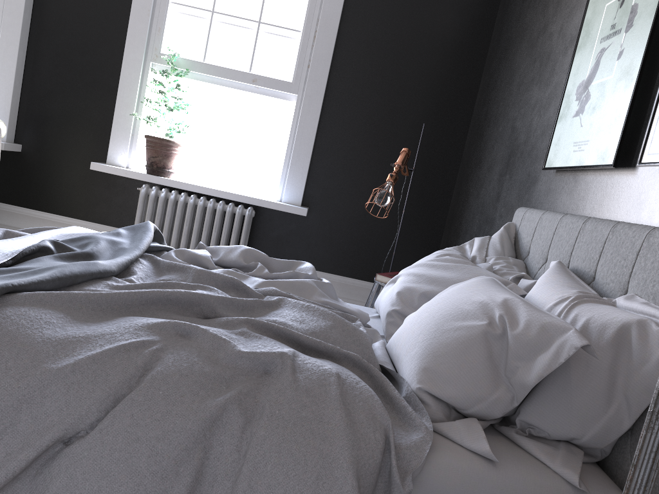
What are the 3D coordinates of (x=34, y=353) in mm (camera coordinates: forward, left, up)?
(1475, 763, -246)

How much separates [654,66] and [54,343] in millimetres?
2401

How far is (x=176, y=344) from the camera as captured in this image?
1634 millimetres

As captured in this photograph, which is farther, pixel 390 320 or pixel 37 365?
pixel 390 320

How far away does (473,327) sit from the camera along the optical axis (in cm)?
173

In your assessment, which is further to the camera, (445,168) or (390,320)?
(445,168)

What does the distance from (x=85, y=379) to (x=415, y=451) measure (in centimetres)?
87

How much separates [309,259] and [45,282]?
3.83 m

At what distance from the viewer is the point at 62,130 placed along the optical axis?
5371 mm

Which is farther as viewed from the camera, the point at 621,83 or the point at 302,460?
the point at 621,83

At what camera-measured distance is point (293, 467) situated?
1.37 metres

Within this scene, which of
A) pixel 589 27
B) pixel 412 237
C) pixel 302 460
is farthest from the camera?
pixel 412 237

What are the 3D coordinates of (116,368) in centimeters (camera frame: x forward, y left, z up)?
(150, 56, -29)

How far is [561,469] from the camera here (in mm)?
1542

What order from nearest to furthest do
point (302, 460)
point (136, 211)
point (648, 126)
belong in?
point (302, 460) < point (648, 126) < point (136, 211)

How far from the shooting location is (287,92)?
17.1ft

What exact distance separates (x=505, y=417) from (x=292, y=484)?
2.72ft

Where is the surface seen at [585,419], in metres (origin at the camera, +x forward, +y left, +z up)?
(1.63, -0.73, -0.46)

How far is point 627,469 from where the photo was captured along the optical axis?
1.63 meters

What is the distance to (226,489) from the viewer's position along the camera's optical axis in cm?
139

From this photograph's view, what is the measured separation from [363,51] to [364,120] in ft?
2.04

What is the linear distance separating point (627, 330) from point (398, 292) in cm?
110

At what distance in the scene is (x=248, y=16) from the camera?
5.15 meters
